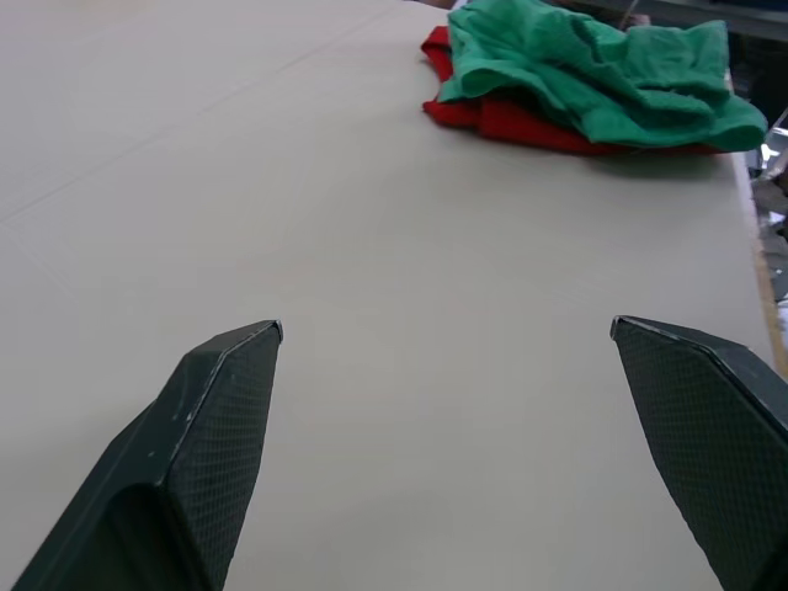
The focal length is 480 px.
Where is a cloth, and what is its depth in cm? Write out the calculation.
Location: (586, 67)
Endpoints: (452, 58), (729, 90)
Apparent size = √((729 - 452)² + (90 - 58)²) = 279 px
Actual size ≈ 21.9 cm
Depth = focal length · actual size / apparent size = 480 · 21.9 / 279 = 37.7 cm
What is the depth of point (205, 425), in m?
0.063
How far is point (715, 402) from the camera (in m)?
0.068
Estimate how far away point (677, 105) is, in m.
0.345
